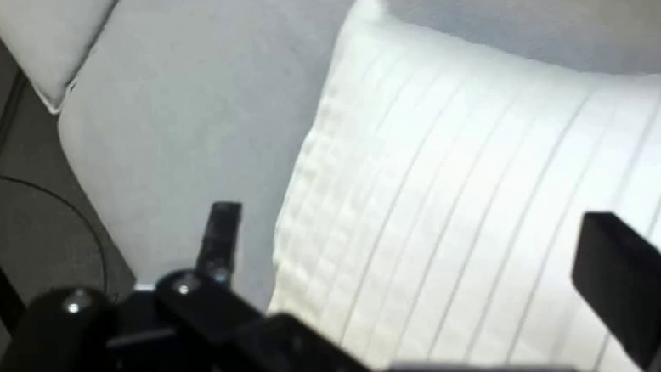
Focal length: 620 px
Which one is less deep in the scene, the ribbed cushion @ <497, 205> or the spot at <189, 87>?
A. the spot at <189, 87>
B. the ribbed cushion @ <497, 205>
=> B.
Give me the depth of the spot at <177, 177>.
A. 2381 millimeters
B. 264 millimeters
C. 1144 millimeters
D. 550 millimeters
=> D.
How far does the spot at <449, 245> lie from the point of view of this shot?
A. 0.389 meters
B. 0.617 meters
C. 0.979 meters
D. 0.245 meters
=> D.
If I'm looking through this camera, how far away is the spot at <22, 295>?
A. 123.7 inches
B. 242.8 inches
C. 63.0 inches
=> C.
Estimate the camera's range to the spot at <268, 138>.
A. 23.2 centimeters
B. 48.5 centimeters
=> B.
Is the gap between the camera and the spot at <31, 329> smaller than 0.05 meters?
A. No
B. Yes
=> A.
